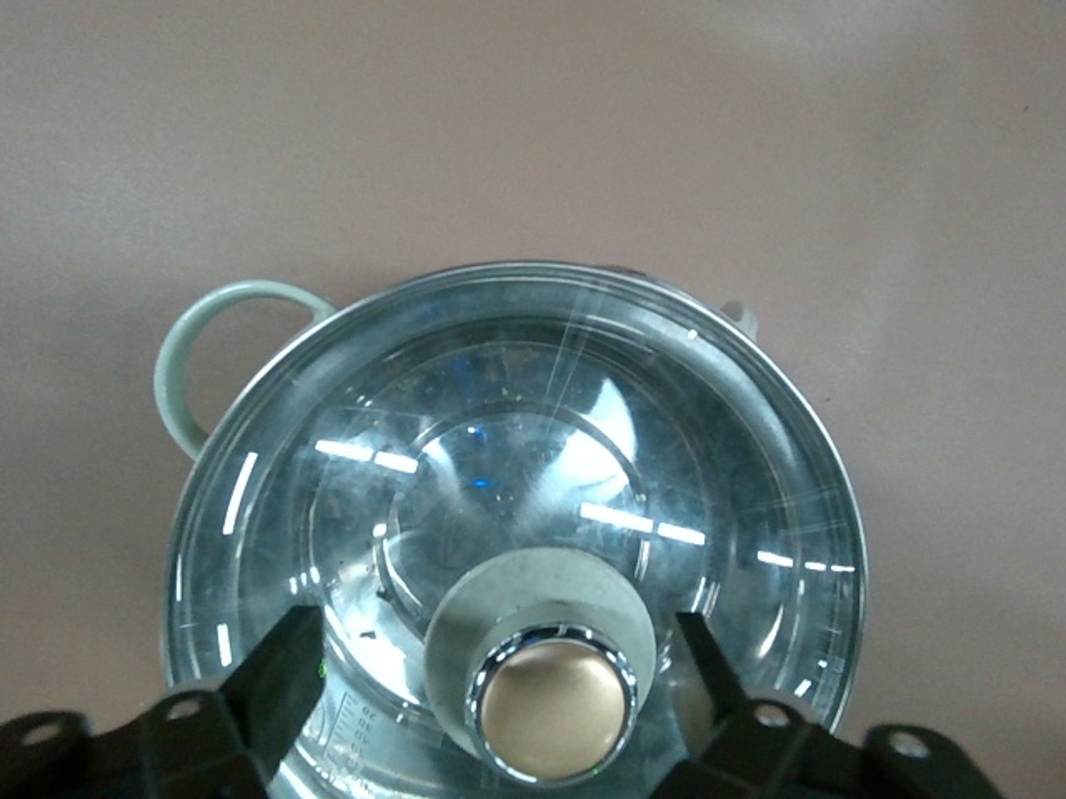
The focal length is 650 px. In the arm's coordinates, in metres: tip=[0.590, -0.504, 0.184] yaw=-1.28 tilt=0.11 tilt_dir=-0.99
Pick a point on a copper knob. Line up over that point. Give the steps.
Copper knob: pixel (553, 706)
Spot straight below the gripper: (497, 650)
Offset right in the image ≈ 0.013 m
Offset up in the image ≈ -0.013 m
Image right, in the arm's axes = (cos(yaw), sin(yaw)) = (cos(-1.28), sin(-1.28)) = (0.287, -0.958)
Image up, in the arm's axes = (-sin(yaw), cos(yaw)) = (0.958, 0.287)
Move = offset right * image right + offset up * image up = 0.013 * (0.287, -0.958) + (-0.013) * (0.958, 0.287) = (-0.009, -0.016) m
Target = tip + move = (0.590, -0.504) + (-0.009, -0.016) = (0.581, -0.520) m
Length of the move = sqrt((-0.009)^2 + (-0.016)^2) = 0.018 m
Lined up before moving (within 0.02 m)? 0.018 < 0.02, so yes
